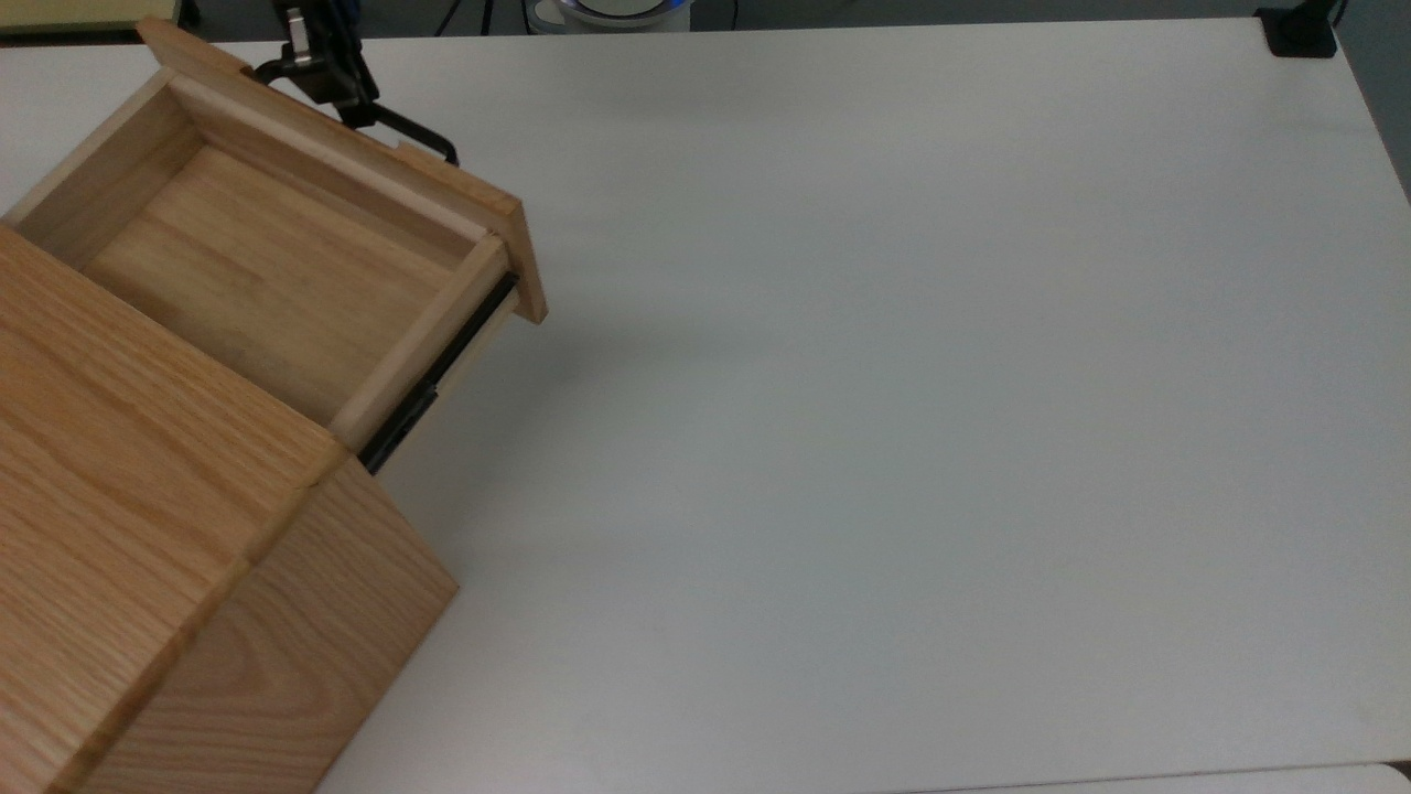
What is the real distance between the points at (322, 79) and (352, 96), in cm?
3.2
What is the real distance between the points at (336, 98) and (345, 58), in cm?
2.6
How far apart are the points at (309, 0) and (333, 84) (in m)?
0.051
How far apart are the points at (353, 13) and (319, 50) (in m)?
0.065
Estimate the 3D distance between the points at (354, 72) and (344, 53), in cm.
1.6
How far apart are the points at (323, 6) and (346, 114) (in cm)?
8.4
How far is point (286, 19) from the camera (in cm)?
59.1
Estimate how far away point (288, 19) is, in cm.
59.2
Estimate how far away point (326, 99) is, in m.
0.645
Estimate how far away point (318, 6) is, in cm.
60.1
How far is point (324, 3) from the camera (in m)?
0.610
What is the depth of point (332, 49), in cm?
64.0
